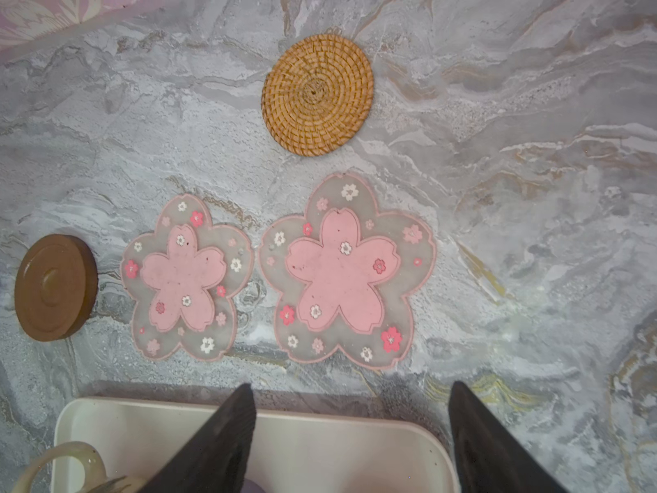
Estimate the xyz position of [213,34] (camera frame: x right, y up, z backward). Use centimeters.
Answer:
(-12.2, 21.2, -30.1)

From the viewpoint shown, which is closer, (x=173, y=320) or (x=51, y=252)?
(x=173, y=320)

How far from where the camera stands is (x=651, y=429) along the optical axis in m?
0.164

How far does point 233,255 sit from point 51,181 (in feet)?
0.892

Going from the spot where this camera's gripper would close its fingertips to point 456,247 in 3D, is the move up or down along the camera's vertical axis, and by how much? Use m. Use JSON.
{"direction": "up", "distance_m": 0.048}

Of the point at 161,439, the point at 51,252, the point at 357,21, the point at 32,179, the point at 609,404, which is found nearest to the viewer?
the point at 609,404

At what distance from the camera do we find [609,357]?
173mm

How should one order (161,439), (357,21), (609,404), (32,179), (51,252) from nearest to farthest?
1. (609,404)
2. (357,21)
3. (161,439)
4. (51,252)
5. (32,179)

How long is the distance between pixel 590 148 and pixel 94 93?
0.507 metres

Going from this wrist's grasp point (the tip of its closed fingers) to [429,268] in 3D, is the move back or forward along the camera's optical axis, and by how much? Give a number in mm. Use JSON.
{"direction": "forward", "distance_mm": 117}

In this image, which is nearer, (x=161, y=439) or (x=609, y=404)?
(x=609, y=404)

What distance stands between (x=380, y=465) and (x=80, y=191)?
0.413m

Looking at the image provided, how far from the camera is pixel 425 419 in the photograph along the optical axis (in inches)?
8.17

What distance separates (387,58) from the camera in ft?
0.782

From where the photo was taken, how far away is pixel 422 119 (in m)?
0.224

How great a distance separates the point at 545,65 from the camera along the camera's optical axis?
0.648 ft

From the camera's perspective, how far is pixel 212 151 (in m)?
0.289

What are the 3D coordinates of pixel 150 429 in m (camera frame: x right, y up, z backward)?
(-0.168, -0.163, -0.282)

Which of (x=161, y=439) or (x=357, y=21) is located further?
(x=161, y=439)

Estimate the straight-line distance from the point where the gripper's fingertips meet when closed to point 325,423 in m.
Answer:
0.157

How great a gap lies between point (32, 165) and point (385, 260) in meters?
0.453

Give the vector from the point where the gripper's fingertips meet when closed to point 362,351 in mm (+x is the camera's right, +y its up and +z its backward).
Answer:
(22, -31, -128)

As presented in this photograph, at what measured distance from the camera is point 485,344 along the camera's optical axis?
197 mm

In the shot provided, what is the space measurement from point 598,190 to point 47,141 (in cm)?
57.6

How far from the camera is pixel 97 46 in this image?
355mm

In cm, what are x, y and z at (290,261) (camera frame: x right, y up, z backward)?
(-3.3, -1.2, -25.0)

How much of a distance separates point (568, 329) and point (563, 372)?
0.027m
